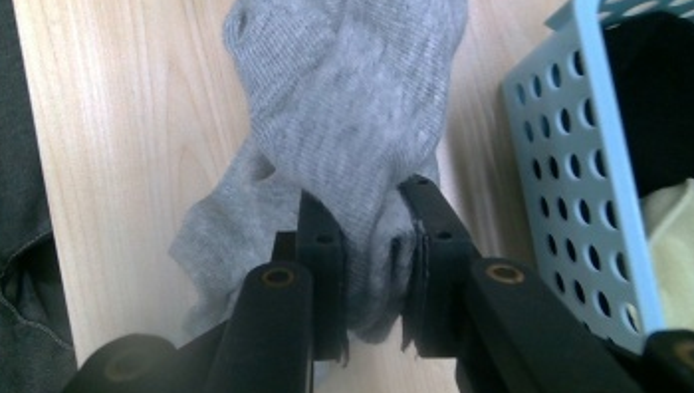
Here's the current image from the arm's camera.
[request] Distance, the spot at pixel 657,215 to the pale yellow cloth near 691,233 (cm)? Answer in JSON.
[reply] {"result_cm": 4.0}
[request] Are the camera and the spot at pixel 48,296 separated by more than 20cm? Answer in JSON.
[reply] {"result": true}
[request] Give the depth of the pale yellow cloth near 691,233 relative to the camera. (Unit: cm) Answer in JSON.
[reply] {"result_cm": 18.5}
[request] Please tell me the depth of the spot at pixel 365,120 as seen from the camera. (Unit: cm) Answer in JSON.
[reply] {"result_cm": 8.9}
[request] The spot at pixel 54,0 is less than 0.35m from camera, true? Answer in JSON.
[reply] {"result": true}
